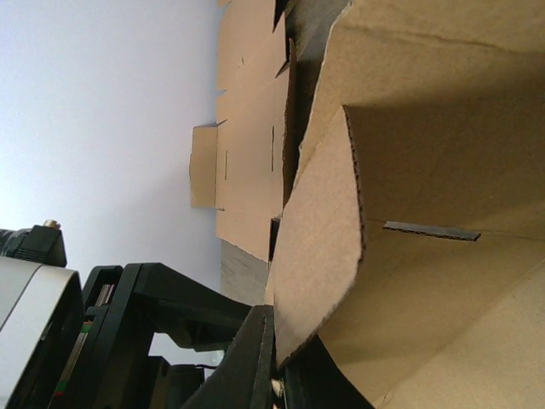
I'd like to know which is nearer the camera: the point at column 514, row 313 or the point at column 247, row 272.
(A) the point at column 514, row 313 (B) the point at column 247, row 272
(A) the point at column 514, row 313

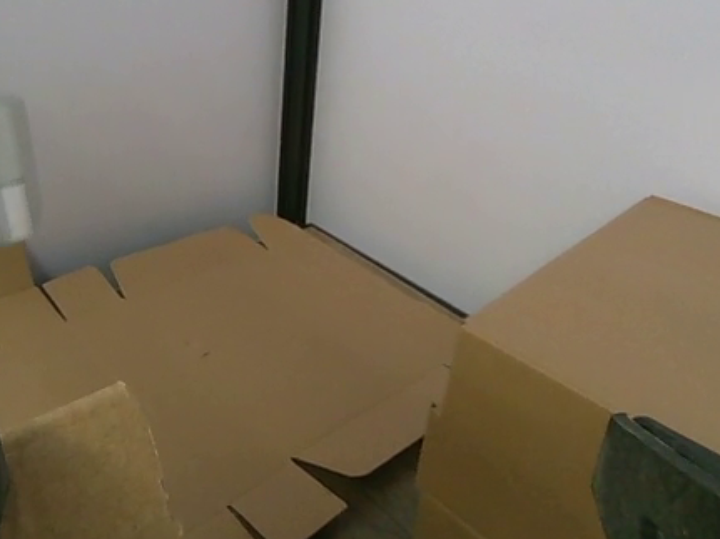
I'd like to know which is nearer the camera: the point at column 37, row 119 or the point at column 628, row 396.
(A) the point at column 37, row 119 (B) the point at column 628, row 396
(B) the point at column 628, row 396

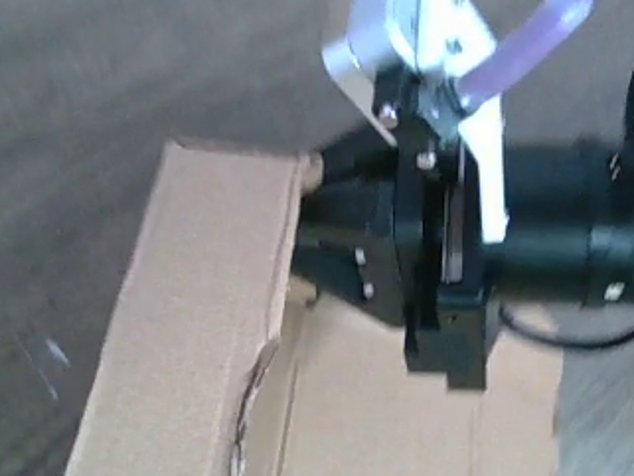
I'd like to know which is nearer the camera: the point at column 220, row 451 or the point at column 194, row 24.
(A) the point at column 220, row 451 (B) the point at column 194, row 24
(A) the point at column 220, row 451

